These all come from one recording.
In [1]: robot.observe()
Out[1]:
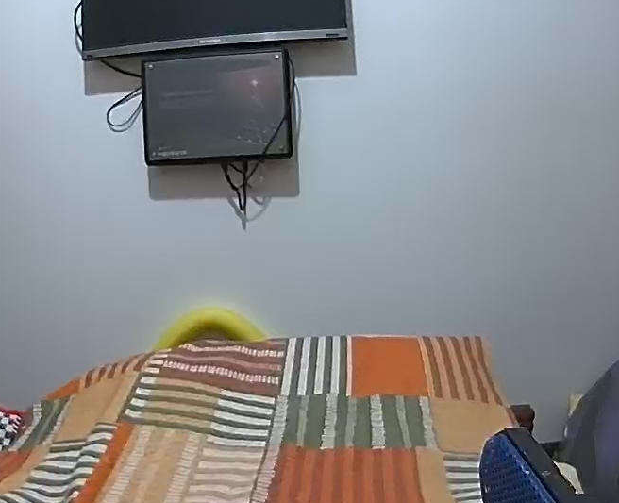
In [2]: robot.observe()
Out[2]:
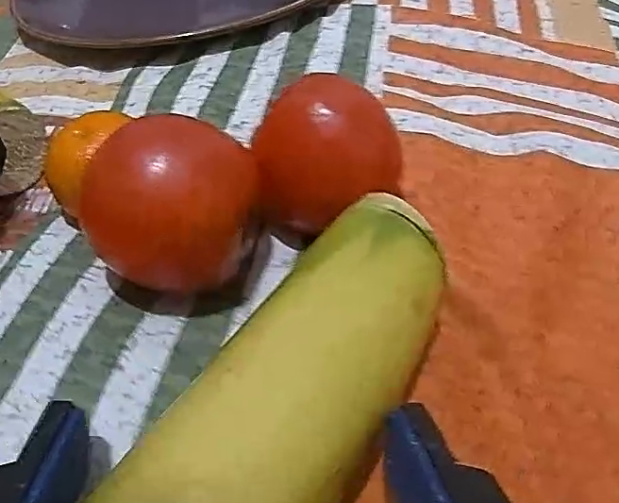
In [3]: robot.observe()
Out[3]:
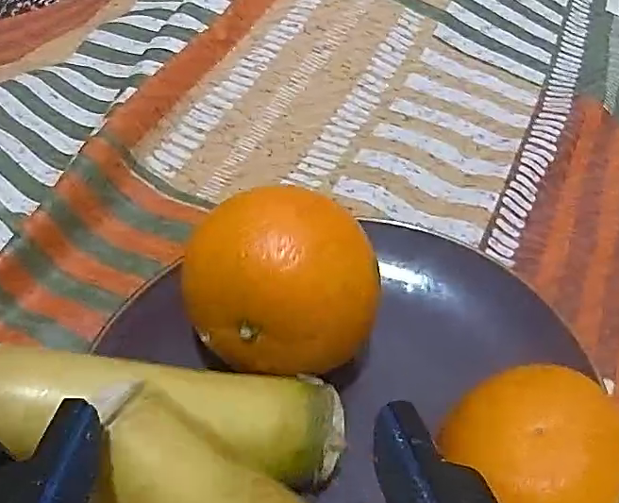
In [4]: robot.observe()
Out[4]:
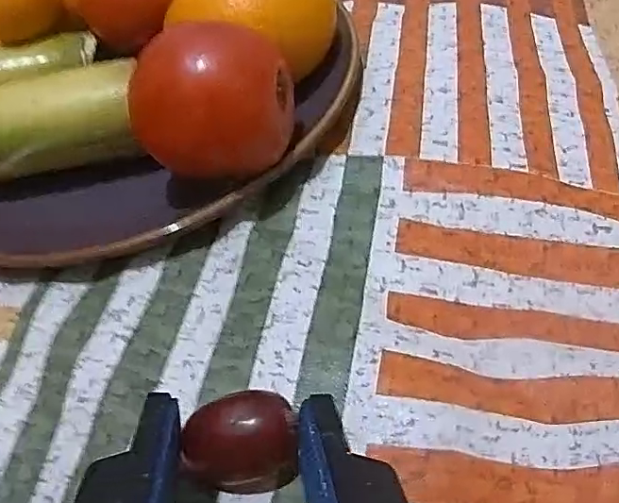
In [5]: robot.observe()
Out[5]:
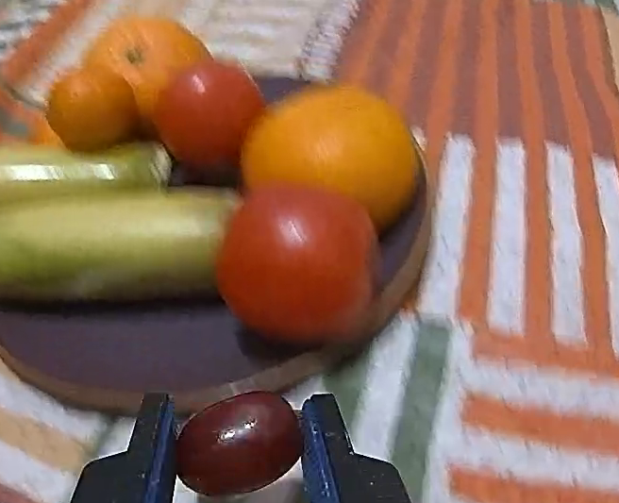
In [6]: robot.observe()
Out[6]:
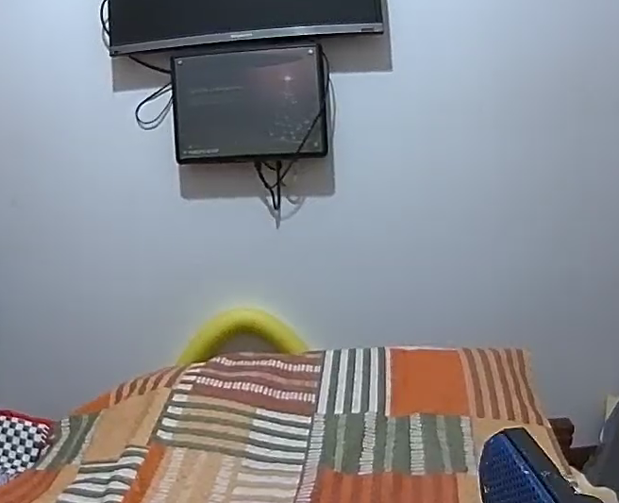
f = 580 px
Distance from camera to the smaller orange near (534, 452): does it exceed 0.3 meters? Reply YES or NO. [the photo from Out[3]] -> NO
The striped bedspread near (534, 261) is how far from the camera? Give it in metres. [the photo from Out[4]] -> The striped bedspread near (534, 261) sits about 0.16 meters away.
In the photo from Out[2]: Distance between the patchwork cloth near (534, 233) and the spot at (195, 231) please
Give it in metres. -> I get 0.11 meters.
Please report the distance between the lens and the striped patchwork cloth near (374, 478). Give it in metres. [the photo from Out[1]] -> Its depth is about 0.64 meters.
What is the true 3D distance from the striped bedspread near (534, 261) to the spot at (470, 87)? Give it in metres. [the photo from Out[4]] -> Best guess: 0.08 meters.
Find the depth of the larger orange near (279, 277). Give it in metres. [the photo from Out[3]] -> I'd say 0.17 meters.
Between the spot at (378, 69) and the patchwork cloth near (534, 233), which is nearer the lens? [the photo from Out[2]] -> I'd say the patchwork cloth near (534, 233).
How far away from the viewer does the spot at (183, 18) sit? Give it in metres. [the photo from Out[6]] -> That's 1.42 meters.
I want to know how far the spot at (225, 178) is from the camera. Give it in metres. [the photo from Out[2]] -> It's about 0.14 meters away.
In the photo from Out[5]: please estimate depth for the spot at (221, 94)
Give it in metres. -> I'd estimate 0.22 meters.
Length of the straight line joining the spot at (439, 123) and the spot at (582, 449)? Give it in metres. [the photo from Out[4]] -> ~0.12 meters
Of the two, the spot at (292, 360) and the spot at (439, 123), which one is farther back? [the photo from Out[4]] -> the spot at (439, 123)
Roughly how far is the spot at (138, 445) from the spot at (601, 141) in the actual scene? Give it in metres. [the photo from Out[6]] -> 1.42 meters or so.
